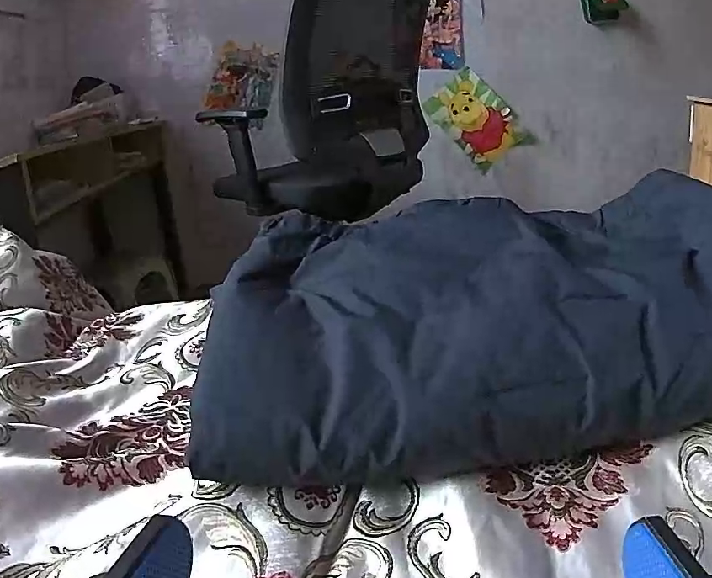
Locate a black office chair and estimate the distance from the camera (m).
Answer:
(349, 99), 1.164 m

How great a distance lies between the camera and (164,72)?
1.837 metres

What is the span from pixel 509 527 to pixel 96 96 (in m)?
1.953

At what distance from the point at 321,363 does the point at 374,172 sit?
3.011ft

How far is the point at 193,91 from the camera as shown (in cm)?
188.0

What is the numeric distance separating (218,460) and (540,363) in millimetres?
211

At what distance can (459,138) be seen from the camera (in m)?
2.019

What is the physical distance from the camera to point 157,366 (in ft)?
1.789

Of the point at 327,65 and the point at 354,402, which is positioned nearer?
the point at 354,402

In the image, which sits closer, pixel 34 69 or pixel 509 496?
pixel 509 496

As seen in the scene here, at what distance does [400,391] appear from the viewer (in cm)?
31.4

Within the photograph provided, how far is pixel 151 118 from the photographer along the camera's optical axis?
189.5 centimetres

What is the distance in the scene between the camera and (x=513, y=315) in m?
0.332

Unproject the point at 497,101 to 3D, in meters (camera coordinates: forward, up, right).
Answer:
(1.969, 0.783, 0.553)

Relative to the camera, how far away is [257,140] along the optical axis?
6.452 ft

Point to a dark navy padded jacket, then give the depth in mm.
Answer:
[501, 335], 323 mm

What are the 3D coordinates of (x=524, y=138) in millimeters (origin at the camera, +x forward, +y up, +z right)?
(2026, 648, 682)

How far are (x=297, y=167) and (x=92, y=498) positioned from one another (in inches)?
42.07

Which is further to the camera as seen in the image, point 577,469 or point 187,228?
point 187,228
